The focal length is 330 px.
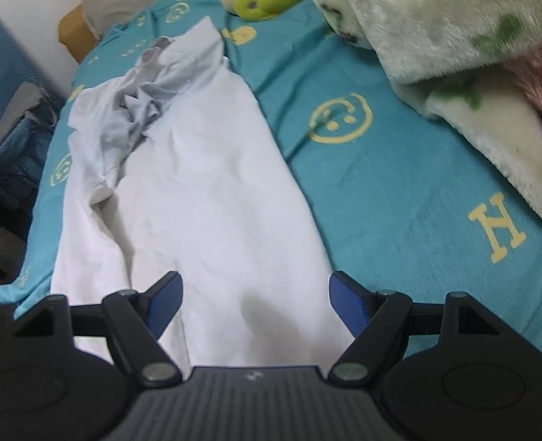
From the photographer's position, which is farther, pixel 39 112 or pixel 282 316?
pixel 39 112

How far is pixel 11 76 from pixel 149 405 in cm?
151.0

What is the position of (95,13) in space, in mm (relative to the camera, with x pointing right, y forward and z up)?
(-591, 831, 696)

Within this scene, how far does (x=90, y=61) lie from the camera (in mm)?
825

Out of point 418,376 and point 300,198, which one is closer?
point 418,376

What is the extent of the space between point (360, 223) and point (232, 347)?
4.92 inches

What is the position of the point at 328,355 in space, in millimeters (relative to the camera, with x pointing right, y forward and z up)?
(35, 186, -82)

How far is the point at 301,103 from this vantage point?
1.077 ft

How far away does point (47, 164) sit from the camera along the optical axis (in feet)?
1.852

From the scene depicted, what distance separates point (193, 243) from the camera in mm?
260

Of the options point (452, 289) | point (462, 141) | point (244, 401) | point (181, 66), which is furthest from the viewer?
point (181, 66)

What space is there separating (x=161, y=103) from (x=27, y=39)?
1.148m

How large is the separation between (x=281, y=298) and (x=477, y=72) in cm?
23.0

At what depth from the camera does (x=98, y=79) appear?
686 mm

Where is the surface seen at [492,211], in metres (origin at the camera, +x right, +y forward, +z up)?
(0.161, 0.199, 0.004)

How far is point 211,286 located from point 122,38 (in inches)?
35.74

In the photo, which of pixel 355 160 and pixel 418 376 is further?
pixel 355 160

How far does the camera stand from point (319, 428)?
46mm

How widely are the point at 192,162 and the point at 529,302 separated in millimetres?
308

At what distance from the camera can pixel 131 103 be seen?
0.382 metres

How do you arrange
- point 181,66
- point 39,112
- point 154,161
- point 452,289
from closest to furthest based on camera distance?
point 452,289 → point 154,161 → point 181,66 → point 39,112

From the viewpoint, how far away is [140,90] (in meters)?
0.383

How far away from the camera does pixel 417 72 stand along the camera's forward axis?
0.738 feet
